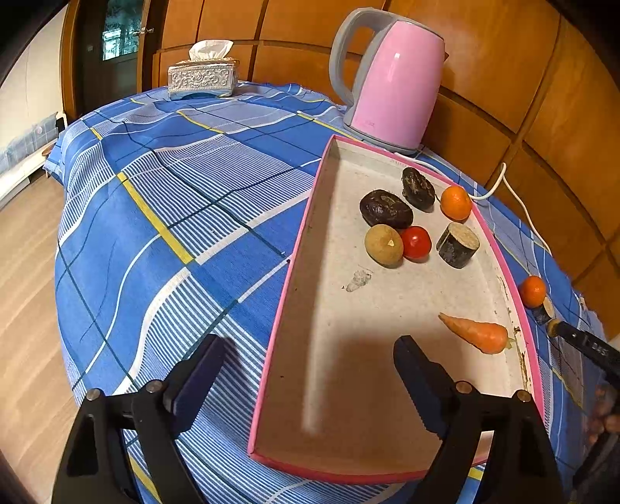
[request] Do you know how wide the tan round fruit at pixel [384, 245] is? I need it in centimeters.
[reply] 2.7 cm
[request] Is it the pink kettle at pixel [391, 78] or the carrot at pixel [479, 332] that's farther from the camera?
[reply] The pink kettle
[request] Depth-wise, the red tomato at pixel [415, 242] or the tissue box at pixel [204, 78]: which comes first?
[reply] The red tomato
